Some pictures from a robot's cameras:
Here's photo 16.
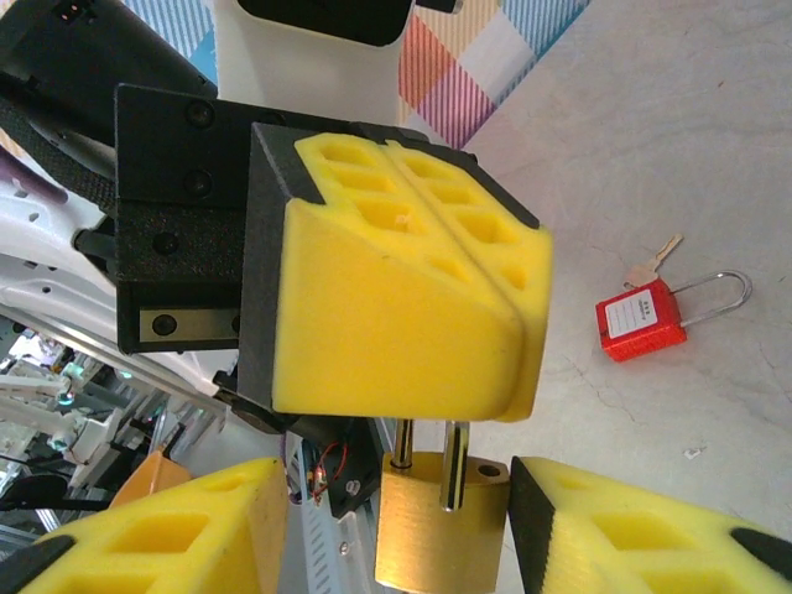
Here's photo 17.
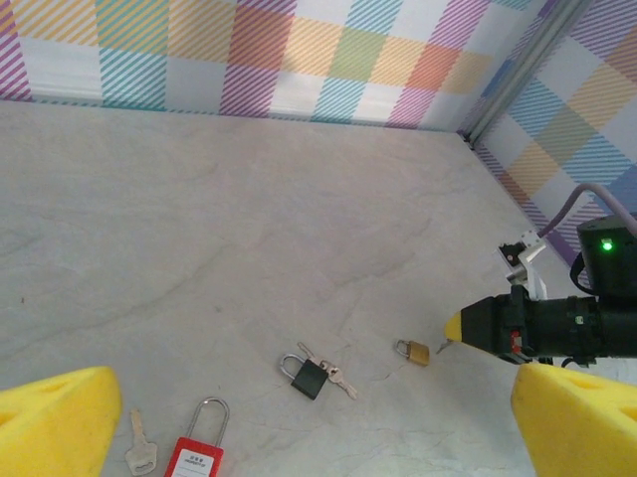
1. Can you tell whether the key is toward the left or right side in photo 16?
right
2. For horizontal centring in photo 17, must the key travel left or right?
right
